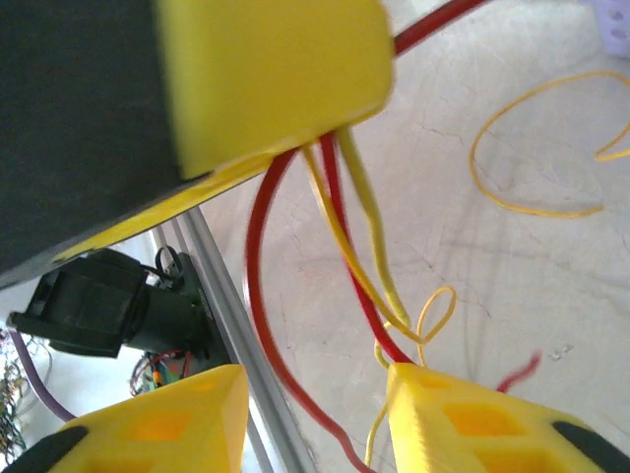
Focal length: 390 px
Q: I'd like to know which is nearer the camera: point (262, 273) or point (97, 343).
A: point (97, 343)
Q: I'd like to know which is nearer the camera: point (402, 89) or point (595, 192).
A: point (595, 192)
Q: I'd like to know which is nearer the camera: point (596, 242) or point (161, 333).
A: point (596, 242)
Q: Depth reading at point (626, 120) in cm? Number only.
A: 21.8
